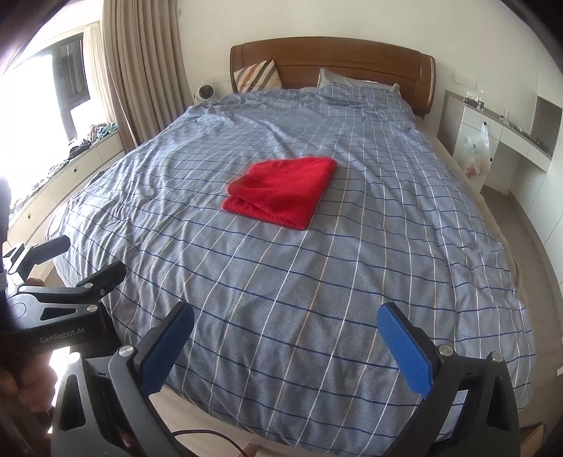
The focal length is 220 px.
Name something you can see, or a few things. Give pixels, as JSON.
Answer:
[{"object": "plastic bag", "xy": [475, 154]}]

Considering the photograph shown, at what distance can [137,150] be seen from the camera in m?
0.78

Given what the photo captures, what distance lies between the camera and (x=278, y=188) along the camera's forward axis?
0.42 m

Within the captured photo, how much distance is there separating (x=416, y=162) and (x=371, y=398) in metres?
0.67

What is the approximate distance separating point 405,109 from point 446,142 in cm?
58.9

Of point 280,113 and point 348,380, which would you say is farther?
point 280,113

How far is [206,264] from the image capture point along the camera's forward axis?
0.34 m

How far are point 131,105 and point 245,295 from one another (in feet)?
7.17

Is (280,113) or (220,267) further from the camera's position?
(280,113)

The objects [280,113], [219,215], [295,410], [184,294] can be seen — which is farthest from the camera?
[280,113]

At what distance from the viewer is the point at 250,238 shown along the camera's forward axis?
1.225 ft

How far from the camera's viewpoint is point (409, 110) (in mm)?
1073

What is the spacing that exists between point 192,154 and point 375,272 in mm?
688

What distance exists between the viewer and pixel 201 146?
2.363 feet

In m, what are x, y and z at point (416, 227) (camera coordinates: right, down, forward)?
(0.276, -0.028, 0.390)

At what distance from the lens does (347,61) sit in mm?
1202

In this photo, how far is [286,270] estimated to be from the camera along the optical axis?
0.32 metres

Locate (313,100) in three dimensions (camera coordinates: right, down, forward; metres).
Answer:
(0.187, -0.888, 1.150)
